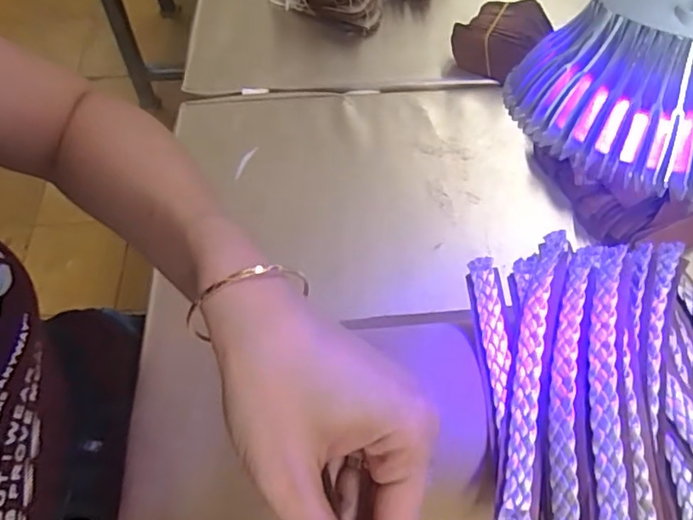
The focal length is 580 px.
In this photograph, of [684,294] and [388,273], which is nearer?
[684,294]

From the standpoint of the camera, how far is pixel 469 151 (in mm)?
472

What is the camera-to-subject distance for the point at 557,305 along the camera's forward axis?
0.943 ft

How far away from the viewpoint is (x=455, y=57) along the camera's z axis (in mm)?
504

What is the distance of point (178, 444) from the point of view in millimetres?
407

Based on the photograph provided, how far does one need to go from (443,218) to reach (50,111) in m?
0.269

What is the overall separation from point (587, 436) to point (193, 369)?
0.263 meters

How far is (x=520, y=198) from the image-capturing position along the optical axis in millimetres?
452

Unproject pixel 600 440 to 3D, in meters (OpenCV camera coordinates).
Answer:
(0.114, 0.080, 0.254)

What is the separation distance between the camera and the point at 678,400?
0.257 meters

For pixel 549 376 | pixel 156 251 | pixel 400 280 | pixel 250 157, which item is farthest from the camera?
pixel 250 157

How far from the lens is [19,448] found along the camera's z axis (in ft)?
1.003

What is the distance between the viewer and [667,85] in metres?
0.150

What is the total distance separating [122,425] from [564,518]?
0.295 meters

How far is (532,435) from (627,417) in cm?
4.5

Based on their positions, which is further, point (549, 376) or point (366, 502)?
point (549, 376)

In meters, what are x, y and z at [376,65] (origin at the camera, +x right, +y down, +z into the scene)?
(0.029, -0.183, 0.526)

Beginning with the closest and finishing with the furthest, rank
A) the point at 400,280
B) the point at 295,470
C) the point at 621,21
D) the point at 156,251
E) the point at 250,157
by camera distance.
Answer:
the point at 621,21, the point at 295,470, the point at 156,251, the point at 400,280, the point at 250,157

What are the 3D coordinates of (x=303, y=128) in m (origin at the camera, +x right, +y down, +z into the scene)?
(-0.036, -0.117, 0.507)

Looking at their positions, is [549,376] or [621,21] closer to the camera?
[621,21]

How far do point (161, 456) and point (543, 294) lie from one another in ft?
0.860

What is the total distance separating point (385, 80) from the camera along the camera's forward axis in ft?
1.704

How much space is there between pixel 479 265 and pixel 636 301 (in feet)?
0.280
